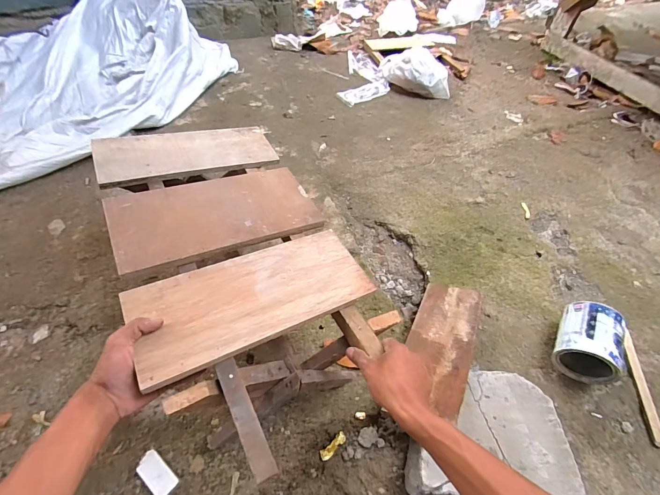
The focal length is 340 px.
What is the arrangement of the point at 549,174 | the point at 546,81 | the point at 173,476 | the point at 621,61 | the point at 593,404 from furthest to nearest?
the point at 621,61, the point at 546,81, the point at 549,174, the point at 593,404, the point at 173,476

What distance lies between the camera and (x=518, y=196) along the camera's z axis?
3.441 feet

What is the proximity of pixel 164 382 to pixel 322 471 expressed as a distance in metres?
0.33

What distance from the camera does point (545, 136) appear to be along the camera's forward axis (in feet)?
4.12

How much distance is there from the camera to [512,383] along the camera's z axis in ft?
2.03

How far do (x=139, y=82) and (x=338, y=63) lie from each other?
83.6 cm

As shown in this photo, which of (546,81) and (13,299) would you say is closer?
(13,299)

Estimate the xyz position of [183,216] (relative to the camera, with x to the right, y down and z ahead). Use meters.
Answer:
(-0.254, -0.054, 0.586)

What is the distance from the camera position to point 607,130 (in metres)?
1.32

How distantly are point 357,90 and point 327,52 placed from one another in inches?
14.74

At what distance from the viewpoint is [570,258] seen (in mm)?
910

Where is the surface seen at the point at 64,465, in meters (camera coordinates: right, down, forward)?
(-0.257, 0.211, 0.326)

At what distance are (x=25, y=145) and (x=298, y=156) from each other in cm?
78.1

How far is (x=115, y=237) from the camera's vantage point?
53.1cm

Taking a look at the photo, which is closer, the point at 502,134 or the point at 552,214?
the point at 552,214

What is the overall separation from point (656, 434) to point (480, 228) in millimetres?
551

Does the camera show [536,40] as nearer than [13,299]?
No

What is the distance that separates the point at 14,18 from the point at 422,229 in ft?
5.61

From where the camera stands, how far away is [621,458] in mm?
626

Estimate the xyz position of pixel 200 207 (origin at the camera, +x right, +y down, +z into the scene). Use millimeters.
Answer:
(-232, -71, 603)

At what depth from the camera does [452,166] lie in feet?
3.63

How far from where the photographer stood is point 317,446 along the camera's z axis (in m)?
0.60

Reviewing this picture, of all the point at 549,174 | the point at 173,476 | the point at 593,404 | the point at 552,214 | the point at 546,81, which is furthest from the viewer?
the point at 546,81
